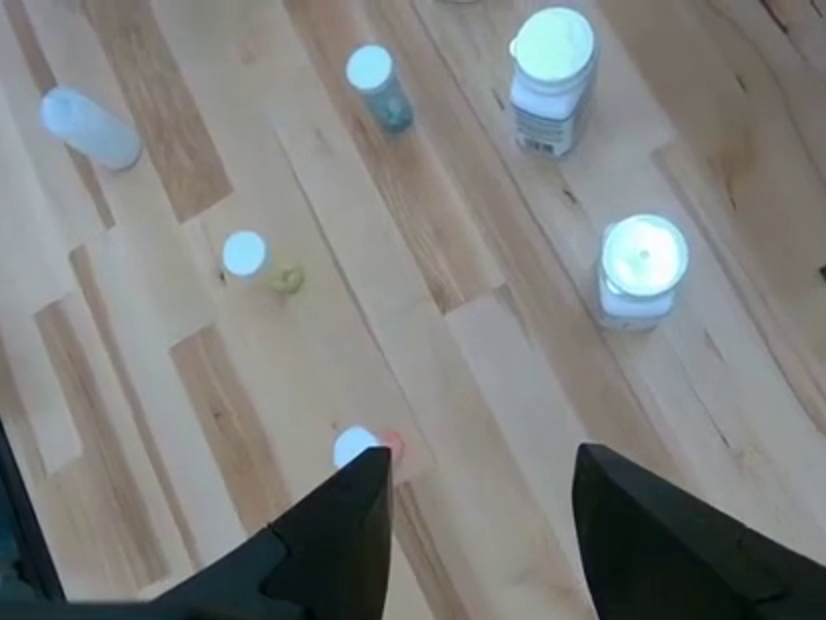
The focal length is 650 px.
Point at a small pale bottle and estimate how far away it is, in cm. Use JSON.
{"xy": [645, 247], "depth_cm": 30.2}
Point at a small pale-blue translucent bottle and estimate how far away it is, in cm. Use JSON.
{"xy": [369, 69], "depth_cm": 36.4}
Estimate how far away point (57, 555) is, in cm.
45.0
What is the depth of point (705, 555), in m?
0.07
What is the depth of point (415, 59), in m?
0.42
